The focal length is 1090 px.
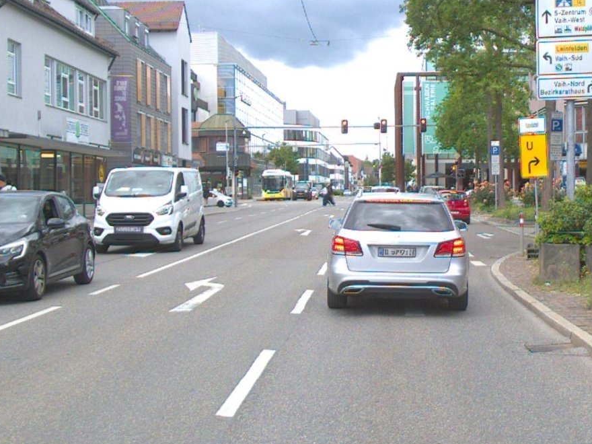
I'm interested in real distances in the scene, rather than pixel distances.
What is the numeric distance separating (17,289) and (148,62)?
1979 inches

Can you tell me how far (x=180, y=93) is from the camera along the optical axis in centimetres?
7444

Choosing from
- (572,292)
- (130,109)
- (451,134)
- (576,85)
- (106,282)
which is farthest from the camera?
(451,134)

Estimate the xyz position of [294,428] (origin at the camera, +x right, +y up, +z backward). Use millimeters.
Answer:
(-6, -1262, -7034)

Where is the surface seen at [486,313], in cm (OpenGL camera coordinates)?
(242, -111, -1372)

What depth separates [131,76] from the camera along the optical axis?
60034 mm

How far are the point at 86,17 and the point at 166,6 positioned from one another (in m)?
24.2

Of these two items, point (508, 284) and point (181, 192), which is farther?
point (181, 192)

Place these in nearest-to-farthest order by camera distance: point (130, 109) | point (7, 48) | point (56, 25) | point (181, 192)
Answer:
point (181, 192), point (7, 48), point (56, 25), point (130, 109)

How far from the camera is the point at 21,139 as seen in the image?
3945 centimetres

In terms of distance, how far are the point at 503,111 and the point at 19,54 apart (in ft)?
130

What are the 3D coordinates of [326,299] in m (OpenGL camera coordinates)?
(0.43, -1.03, -15.24)

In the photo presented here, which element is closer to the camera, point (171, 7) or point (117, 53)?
point (117, 53)

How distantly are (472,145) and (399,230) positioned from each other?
5875 cm

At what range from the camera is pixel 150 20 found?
75085 millimetres

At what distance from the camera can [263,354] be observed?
10.2 metres

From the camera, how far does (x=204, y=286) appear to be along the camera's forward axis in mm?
16898

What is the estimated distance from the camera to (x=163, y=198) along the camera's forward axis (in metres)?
26.2

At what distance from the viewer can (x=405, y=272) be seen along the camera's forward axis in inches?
509

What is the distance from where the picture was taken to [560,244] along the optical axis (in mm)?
16886

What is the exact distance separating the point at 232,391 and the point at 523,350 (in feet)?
10.9

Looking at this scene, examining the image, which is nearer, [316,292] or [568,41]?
[316,292]

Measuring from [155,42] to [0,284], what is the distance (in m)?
60.9
